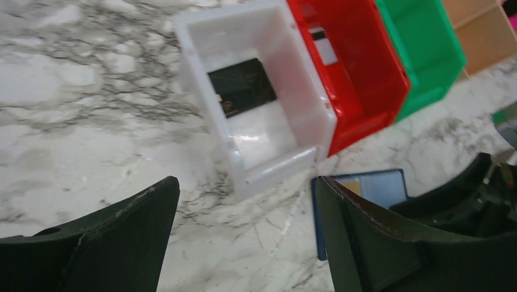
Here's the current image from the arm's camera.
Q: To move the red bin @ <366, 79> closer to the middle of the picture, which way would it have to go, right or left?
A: left
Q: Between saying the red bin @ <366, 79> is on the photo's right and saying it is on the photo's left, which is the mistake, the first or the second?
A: the second
